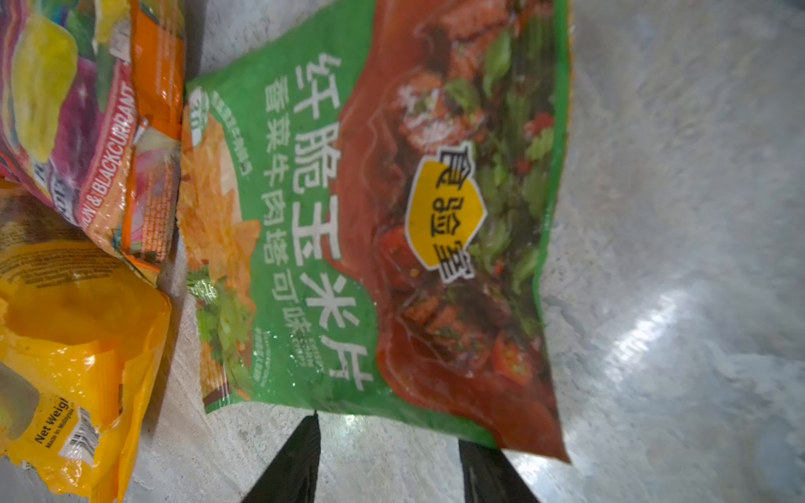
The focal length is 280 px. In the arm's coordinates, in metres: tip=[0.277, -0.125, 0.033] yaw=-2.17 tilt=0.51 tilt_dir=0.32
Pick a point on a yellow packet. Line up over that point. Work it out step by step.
Yellow packet: pixel (85, 318)
Spot straight below the gripper: (406, 396)
Error right in the picture ≈ -0.133 m
Error up in the picture ≈ 0.026 m
Picture right, in the arm's axes = (cos(yaw), sin(yaw)) = (cos(-2.17), sin(-2.17)) = (-0.564, -0.826)
Picture up, in the arm's axes = (-sin(yaw), cos(yaw)) = (0.826, -0.564)
Move = error right × picture right + error up × picture up = -0.133 × (-0.564, -0.826) + 0.026 × (0.826, -0.564) = (0.096, 0.095) m
Target = tip + move = (0.277, -0.125) + (0.096, 0.095) = (0.373, -0.030) m
Length of the move = √(0.096² + 0.095²) = 0.135 m
Lined up already (within 0.02 m)? 0.135 ≥ 0.02, so no
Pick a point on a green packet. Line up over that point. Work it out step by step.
Green packet: pixel (373, 145)
Spot straight below the gripper: (406, 396)
Error right in the picture ≈ -0.003 m
Error up in the picture ≈ 0.085 m
Picture right, in the arm's axes = (cos(yaw), sin(yaw)) = (cos(-2.17), sin(-2.17)) = (-0.564, -0.826)
Picture up, in the arm's axes = (-sin(yaw), cos(yaw)) = (0.826, -0.564)
Move = error right × picture right + error up × picture up = -0.003 × (-0.564, -0.826) + 0.085 × (0.826, -0.564) = (0.072, -0.045) m
Target = tip + move = (0.277, -0.125) + (0.072, -0.045) = (0.349, -0.170) m
Length of the move = √(0.072² + (-0.045)²) = 0.085 m
Lined up already (within 0.02 m)? 0.085 ≥ 0.02, so no
